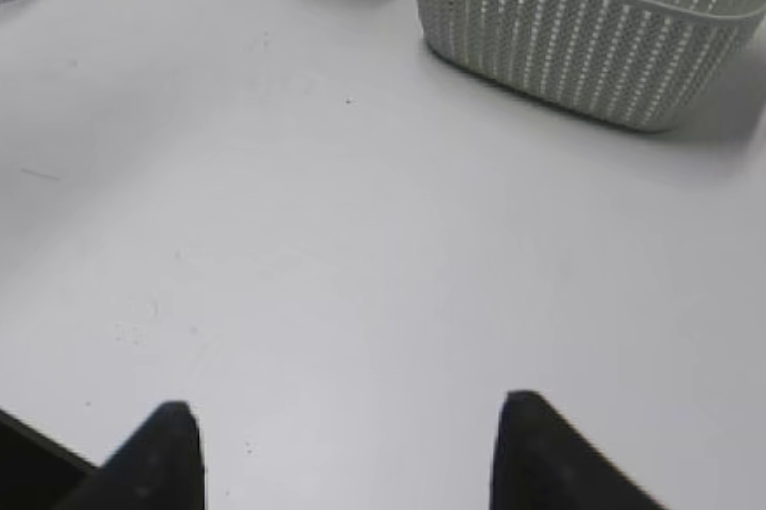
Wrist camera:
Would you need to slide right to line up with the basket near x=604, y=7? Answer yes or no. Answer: yes
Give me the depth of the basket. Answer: Around 44.1 centimeters.
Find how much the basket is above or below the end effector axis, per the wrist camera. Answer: Nudge it 2.0 centimeters up.
